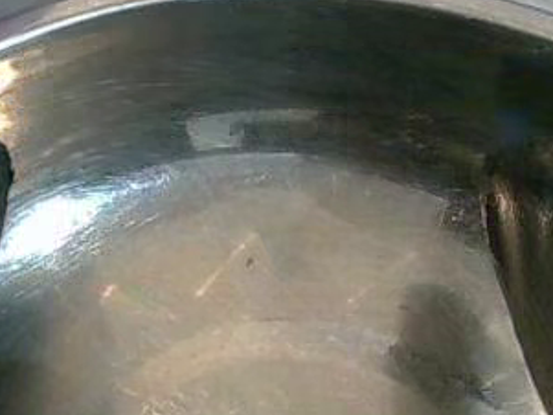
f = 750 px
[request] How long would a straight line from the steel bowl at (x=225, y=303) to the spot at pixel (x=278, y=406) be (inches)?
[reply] 0.6 in.
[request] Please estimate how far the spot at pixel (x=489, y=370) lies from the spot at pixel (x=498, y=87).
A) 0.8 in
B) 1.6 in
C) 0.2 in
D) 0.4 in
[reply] B) 1.6 in
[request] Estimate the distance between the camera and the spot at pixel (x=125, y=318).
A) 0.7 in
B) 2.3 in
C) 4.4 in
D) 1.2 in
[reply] C) 4.4 in
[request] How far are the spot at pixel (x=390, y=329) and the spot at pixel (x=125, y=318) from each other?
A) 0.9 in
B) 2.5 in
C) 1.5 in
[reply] C) 1.5 in
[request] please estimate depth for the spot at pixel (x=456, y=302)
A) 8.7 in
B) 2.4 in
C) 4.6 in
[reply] C) 4.6 in
